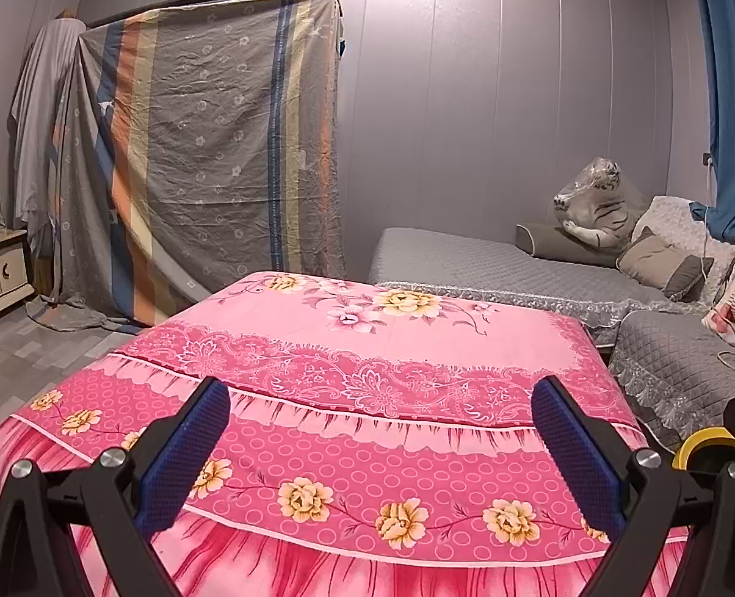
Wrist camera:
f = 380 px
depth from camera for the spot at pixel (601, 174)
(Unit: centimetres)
around 166.1 centimetres
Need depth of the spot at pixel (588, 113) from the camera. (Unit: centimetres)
around 182.4 centimetres
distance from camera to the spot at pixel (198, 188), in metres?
around 1.543 metres
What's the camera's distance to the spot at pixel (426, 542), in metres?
around 0.246 metres
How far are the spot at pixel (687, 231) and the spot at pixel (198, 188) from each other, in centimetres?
around 246.4 centimetres
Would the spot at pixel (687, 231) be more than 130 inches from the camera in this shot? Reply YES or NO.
NO
